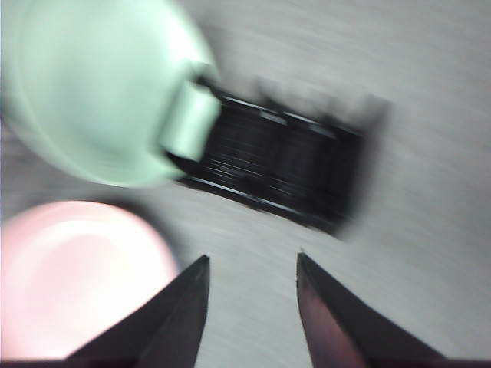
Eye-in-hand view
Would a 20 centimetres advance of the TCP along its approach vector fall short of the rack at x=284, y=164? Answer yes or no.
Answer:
Yes
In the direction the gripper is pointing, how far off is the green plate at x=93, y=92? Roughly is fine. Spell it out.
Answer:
Twenty-four centimetres
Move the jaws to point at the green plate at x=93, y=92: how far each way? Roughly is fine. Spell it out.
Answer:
Fifteen centimetres left, three centimetres up
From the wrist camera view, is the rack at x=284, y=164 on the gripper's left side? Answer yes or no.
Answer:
No
